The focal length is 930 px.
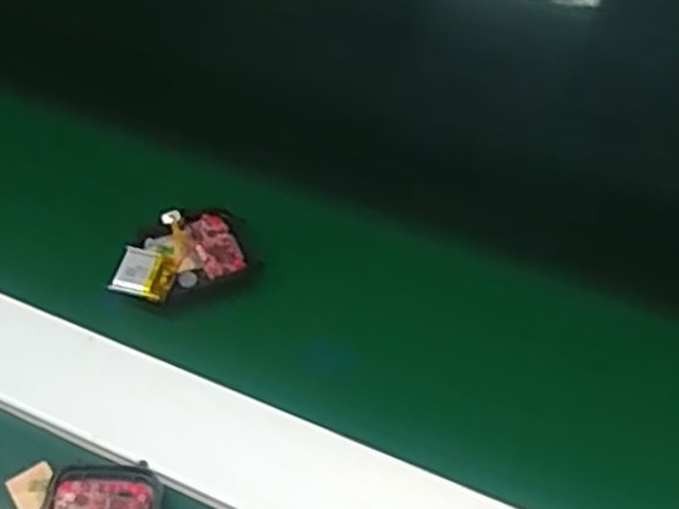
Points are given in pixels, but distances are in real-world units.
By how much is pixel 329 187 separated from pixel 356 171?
1.49 inches

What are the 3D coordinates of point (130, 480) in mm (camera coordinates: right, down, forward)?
(-67, 73, 291)

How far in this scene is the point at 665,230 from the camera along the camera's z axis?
1164 mm

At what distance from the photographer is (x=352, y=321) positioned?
1.07 meters

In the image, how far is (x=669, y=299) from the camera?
118.3cm

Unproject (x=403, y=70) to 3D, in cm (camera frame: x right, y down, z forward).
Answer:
(6.9, -21.0, 108.8)

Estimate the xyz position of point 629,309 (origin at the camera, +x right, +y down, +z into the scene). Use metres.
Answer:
(0.328, 0.065, 1.156)

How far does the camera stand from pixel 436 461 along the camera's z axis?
1141 mm

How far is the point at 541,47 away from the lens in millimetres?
1120

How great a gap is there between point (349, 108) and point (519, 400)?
404mm

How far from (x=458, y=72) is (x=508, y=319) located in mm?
290

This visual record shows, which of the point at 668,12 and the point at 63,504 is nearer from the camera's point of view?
the point at 63,504

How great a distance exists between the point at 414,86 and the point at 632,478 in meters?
0.54

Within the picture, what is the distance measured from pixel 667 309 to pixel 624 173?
17.2cm

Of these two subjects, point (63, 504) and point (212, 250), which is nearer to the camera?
point (63, 504)

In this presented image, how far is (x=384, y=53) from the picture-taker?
1.08 m

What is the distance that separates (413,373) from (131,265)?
0.80m

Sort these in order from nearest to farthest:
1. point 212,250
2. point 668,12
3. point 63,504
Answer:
point 63,504 < point 212,250 < point 668,12

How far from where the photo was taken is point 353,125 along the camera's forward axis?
1101 millimetres

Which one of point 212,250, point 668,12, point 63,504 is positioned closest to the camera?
point 63,504

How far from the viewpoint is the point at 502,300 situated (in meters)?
1.11

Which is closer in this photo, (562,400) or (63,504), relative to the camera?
(63,504)

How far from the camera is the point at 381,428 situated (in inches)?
43.72
